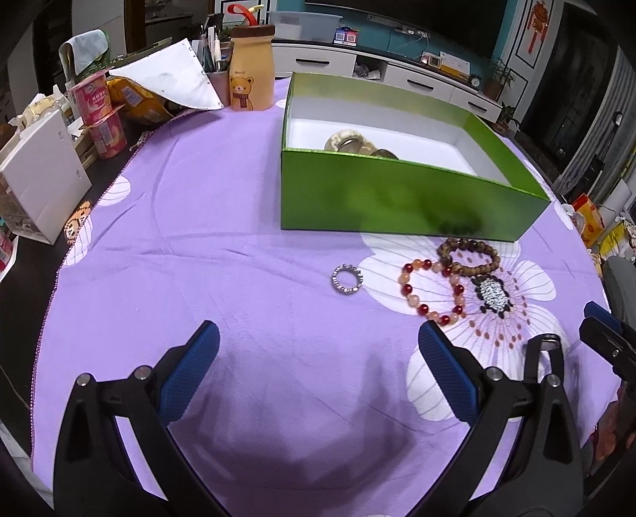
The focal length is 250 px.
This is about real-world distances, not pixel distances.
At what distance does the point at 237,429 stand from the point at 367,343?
0.320ft

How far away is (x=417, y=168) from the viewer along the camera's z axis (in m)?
0.144

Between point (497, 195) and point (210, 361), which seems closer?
point (210, 361)

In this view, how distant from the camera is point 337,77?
25.2cm

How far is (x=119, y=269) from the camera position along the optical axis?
148 millimetres

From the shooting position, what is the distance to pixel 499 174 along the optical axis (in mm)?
244

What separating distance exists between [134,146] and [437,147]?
1.470 feet

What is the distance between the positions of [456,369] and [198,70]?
436mm

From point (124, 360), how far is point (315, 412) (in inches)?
5.11

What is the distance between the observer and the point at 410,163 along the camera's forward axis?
14.1cm

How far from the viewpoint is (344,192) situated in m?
0.161

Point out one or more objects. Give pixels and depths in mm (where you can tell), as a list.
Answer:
- small silver ring [348,278]
- brown bead bracelet [469,257]
- white box [40,187]
- green box [398,195]: 165 mm
- bear-print carton [250,67]: 259 mm
- black watch [545,358]

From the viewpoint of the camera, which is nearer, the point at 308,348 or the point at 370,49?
the point at 308,348

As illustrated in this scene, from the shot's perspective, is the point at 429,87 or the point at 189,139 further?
the point at 429,87

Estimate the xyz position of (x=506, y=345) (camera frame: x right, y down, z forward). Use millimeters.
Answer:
(161, 80, 152)

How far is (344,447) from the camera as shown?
0.107m

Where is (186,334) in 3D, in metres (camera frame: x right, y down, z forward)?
(-0.084, 0.053, 0.133)

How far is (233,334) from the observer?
13.9 cm
